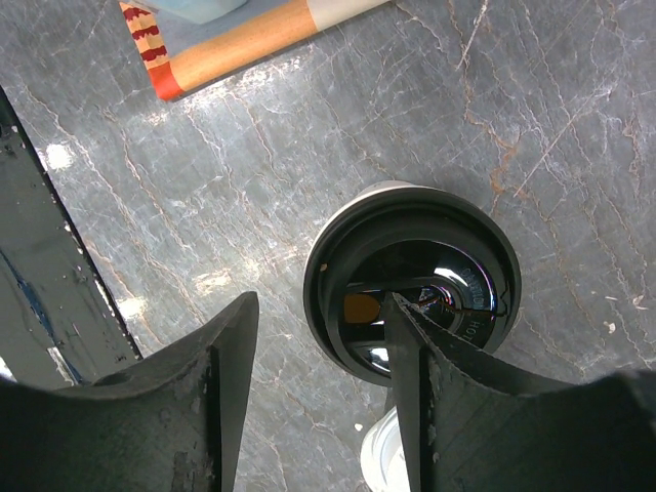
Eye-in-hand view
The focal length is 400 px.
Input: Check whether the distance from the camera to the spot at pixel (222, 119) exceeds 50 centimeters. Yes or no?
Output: no
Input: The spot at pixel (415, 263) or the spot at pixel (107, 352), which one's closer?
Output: The spot at pixel (415, 263) is nearer.
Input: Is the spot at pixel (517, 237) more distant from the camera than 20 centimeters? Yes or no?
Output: yes
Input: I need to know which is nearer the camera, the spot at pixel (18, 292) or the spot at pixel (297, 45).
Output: It looks like the spot at pixel (297, 45) is nearer.
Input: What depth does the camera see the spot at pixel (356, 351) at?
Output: 16.0 centimeters, roughly.
